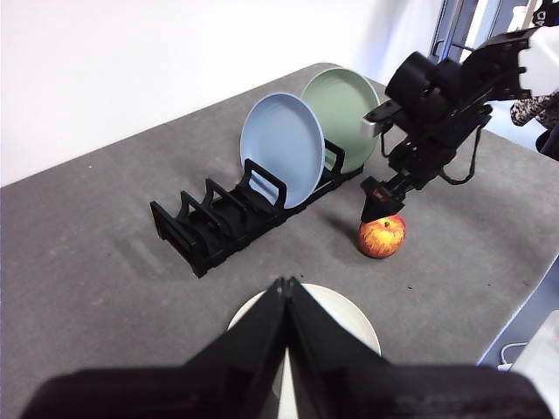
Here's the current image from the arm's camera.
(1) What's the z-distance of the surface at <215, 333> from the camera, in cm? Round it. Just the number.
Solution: 55
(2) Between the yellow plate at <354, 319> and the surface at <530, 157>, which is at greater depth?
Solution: surface at <530, 157>
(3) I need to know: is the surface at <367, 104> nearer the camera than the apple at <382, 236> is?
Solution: No.
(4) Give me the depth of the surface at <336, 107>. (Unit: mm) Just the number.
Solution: 767
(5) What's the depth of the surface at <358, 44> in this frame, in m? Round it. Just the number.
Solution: 1.28
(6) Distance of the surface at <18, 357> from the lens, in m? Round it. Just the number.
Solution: 0.51
